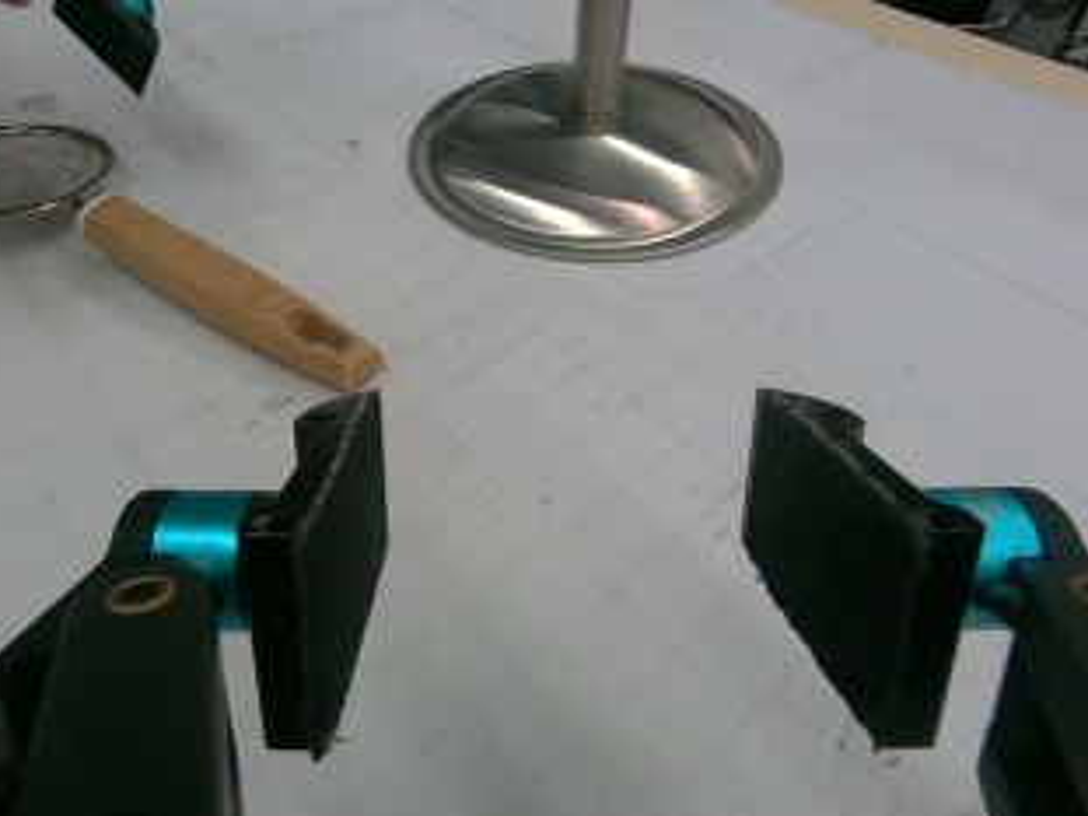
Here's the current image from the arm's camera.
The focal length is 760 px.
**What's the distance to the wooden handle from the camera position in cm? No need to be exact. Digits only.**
24

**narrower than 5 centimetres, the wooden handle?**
yes

